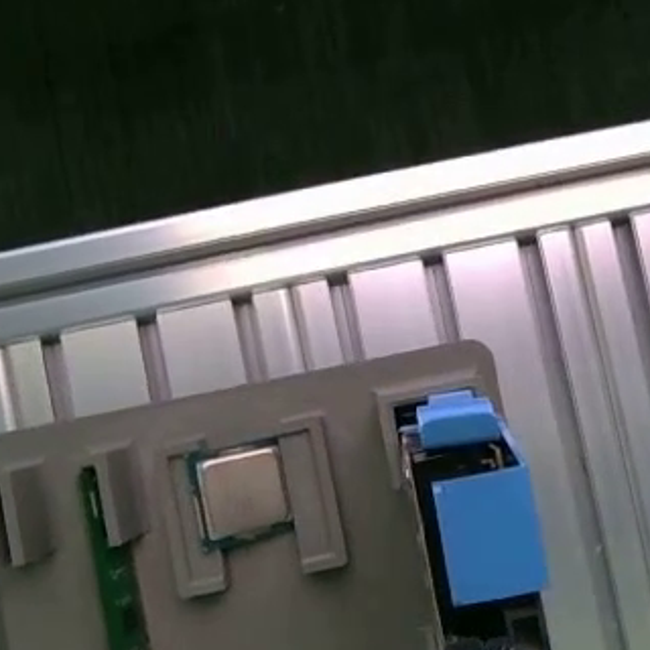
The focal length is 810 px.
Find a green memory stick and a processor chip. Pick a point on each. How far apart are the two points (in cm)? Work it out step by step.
Green memory stick: at (118, 646), depth ≈ 28.9 cm
Processor chip: at (244, 490), depth ≈ 30.6 cm
Offset across the image ≈ 6.8 cm
Depth offset = 30.6 - 28.9 = 1.7 cm
Distance = √(offset across the image² + depth offset²) = √(6.8² + 1.7²) = 7.0 cm
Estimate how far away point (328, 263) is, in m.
0.33
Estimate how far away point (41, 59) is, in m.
1.15
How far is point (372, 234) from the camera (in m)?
0.33
